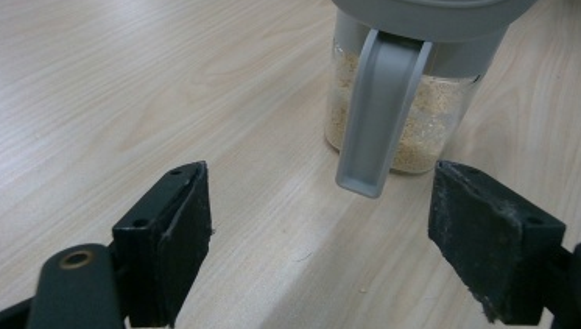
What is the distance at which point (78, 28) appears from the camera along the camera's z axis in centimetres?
30.4

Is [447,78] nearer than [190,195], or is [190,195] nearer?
[190,195]

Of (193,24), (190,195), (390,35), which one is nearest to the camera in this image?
(190,195)

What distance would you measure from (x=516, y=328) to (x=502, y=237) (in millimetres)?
94

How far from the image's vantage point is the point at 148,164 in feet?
0.654

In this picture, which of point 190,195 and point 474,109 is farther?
point 474,109

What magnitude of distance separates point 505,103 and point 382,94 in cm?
16.2

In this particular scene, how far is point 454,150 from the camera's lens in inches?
8.14

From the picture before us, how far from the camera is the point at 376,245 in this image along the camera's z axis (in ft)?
0.543

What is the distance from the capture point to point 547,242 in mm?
65

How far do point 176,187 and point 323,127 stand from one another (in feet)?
0.495

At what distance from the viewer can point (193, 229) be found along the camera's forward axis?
8.4 cm

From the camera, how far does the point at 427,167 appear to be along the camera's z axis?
7.33 inches

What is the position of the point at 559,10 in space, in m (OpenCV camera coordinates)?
(0.271, -0.155, 0.330)

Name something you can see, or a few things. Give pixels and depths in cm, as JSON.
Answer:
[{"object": "jar", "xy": [416, 117], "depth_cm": 16.0}]

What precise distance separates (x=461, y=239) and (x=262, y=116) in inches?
6.45

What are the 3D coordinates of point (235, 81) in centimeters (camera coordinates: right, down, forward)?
(-4.1, -6.2, 25.1)

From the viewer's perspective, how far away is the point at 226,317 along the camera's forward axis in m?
0.144
